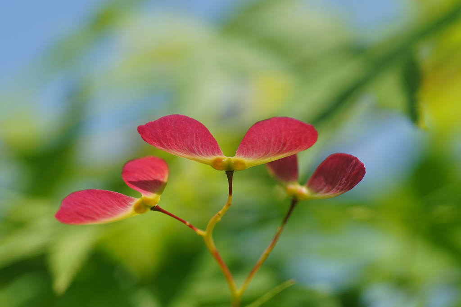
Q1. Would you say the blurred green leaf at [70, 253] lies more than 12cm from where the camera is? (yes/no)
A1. yes

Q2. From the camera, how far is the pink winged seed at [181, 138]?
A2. 10.4cm

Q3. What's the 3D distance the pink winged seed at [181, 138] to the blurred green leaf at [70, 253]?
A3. 7.8cm

